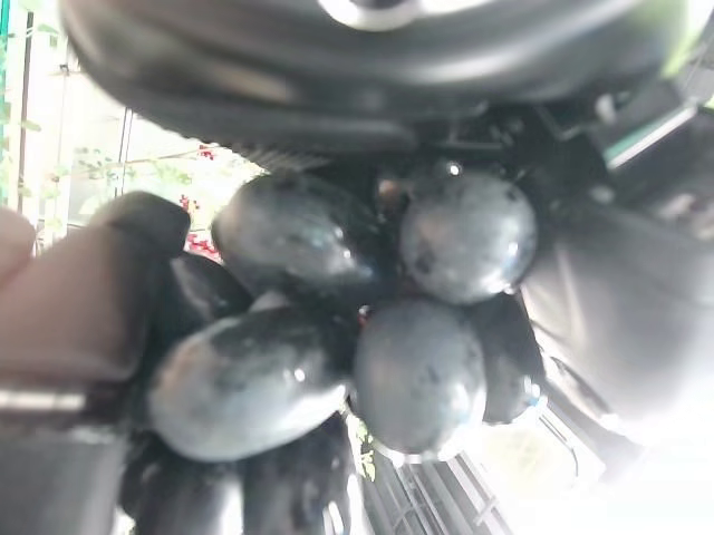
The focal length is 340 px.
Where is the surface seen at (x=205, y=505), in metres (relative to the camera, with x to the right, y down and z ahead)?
(-0.032, 0.044, 0.065)

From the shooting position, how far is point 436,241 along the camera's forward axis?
0.223 feet

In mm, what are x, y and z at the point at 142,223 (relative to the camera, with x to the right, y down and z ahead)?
(-54, -13, 79)

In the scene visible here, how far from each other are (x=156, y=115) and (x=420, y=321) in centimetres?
6.4

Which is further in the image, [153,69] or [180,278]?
[180,278]

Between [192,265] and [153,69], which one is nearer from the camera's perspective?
[153,69]

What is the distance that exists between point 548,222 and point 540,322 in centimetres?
2.6

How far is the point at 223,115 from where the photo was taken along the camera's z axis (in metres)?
0.059

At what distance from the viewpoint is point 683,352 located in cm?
6.1

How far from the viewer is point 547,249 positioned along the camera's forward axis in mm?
70

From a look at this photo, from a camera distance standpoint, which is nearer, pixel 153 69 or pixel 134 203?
pixel 153 69

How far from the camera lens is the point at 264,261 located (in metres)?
0.072

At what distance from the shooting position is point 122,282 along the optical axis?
6.8 centimetres

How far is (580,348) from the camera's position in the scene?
2.91 inches

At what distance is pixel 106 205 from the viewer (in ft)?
0.266

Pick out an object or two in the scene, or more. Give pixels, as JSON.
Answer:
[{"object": "glossy grapes", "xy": [369, 323]}]

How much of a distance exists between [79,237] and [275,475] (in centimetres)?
6.3

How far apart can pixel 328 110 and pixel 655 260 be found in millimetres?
62
